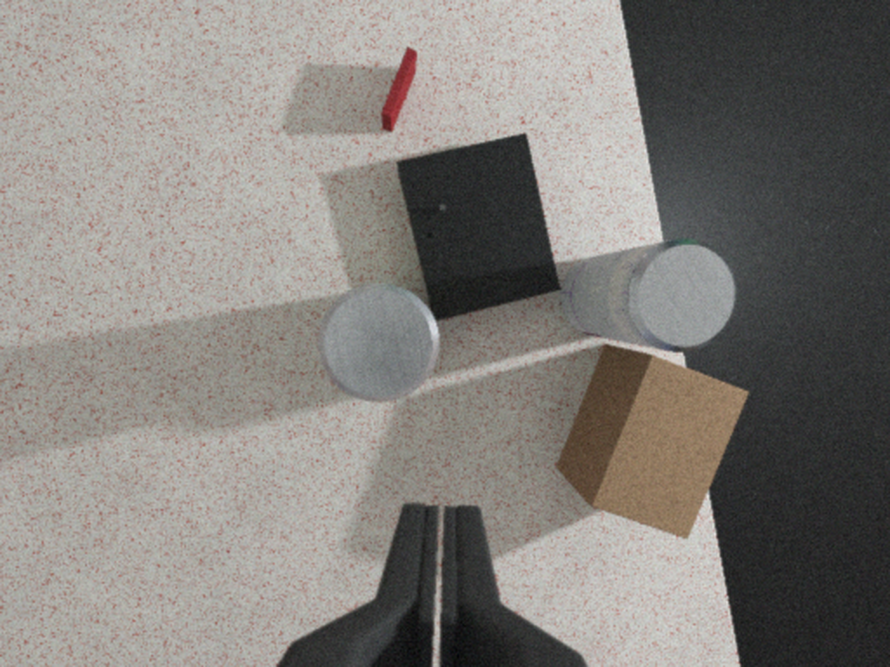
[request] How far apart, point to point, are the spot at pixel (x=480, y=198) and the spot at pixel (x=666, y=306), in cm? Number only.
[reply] 15.5
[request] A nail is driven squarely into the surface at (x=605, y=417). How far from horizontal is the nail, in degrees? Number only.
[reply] 0
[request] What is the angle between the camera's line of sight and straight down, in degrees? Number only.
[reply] 7
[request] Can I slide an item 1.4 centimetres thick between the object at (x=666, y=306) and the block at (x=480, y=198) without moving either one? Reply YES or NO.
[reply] NO.
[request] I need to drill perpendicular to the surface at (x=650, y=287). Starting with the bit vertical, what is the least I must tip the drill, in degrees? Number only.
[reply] 0
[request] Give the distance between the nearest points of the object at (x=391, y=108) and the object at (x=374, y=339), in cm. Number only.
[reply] 11.9
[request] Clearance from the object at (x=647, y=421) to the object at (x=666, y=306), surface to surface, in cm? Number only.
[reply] 0.7
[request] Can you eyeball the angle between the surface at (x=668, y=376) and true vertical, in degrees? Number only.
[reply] 90
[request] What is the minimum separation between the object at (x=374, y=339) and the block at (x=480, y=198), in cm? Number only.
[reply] 0.5
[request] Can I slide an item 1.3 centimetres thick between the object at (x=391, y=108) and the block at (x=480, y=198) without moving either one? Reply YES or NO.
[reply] YES.
